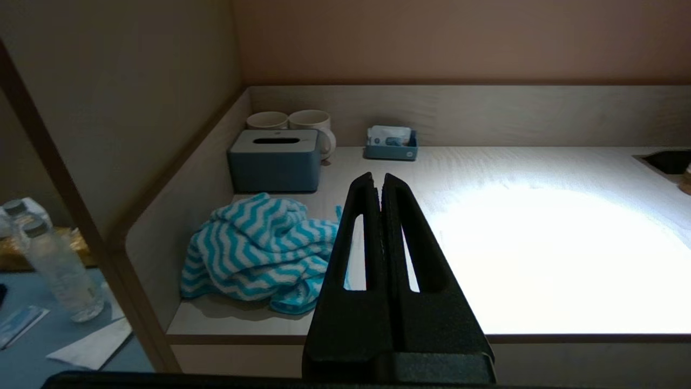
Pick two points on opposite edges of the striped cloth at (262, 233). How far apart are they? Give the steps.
True size ≈ 13.3 cm
Edges: (252, 300), (268, 195)
Size in the image = √((268 - 252)² + (300 - 195)²) = 106 px
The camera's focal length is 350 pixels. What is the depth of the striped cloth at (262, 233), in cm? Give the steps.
Distance from the camera = focal length × true size / size in the image = 350 × 13.3 / 106 = 43.9 cm
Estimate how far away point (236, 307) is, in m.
0.46
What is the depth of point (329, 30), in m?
0.72
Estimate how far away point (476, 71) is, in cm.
77.5
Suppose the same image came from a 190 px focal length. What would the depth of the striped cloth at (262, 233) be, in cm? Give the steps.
Distance from the camera = focal length × true size / size in the image = 190 × 13.3 / 106 = 23.8 cm
